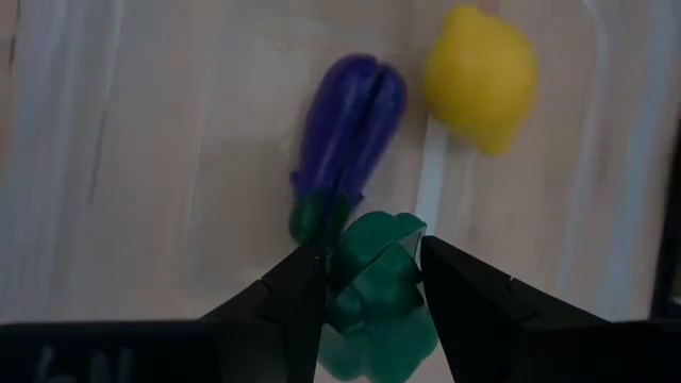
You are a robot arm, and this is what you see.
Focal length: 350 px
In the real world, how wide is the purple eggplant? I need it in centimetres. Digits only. 2.8
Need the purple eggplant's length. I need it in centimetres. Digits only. 7.0
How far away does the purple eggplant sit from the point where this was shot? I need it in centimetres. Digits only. 12.0
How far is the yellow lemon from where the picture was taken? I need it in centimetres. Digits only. 12.7
